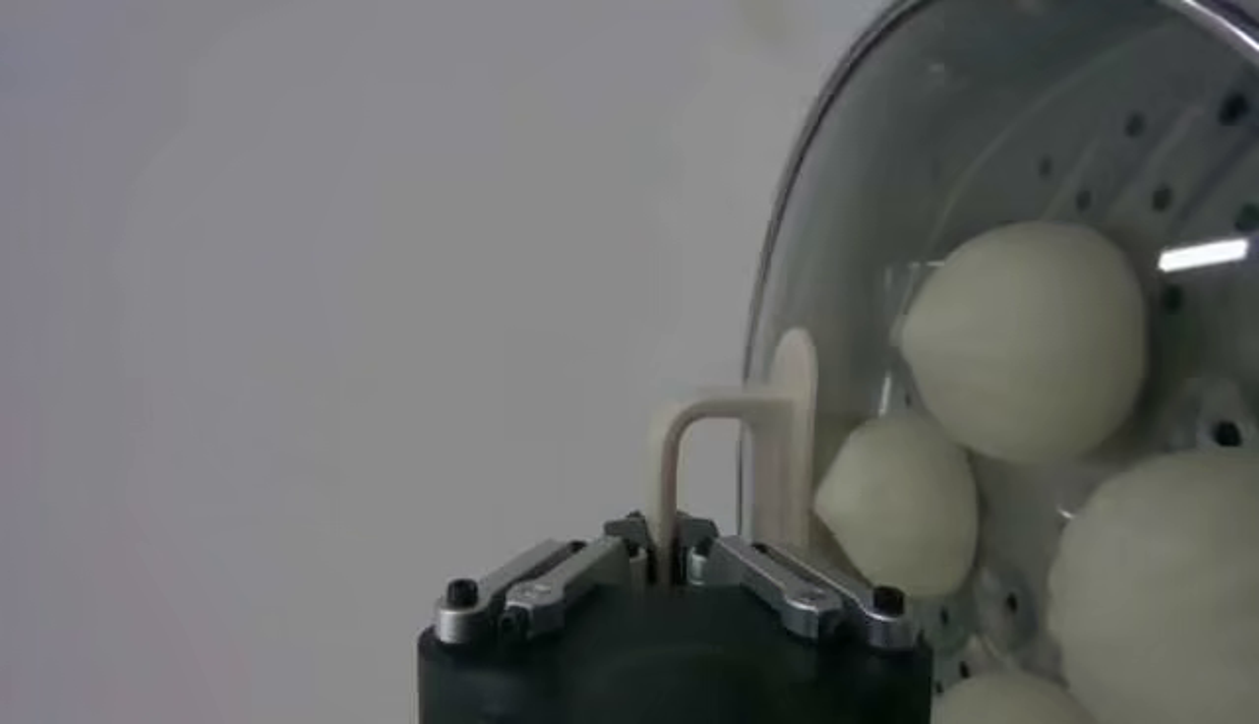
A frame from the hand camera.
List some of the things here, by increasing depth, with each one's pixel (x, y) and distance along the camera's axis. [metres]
- white round bun: [1027, 343]; 0.193 m
- white round bun: [899, 498]; 0.253 m

